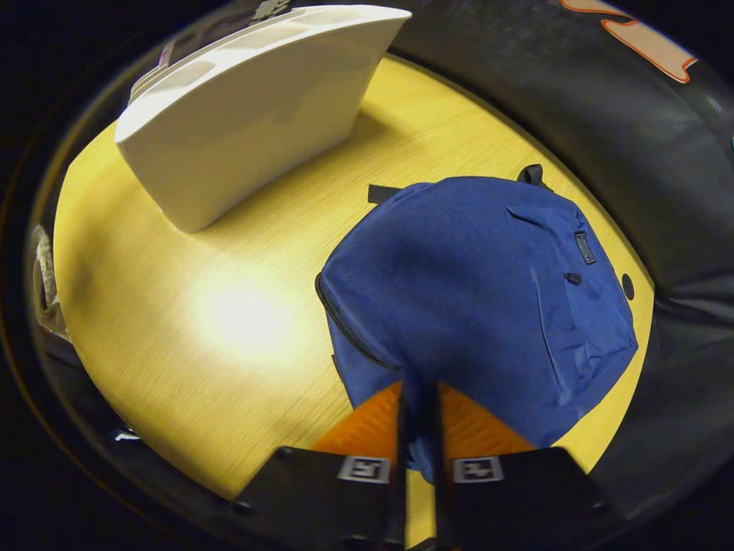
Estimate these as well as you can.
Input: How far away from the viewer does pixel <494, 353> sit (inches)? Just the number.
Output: 7.1
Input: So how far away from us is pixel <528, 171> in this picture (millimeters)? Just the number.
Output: 278
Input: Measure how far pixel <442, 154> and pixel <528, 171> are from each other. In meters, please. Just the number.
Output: 0.129
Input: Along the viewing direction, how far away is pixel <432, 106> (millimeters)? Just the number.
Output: 303
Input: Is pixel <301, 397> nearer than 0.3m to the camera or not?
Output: Yes.
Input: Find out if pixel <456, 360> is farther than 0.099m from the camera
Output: Yes.
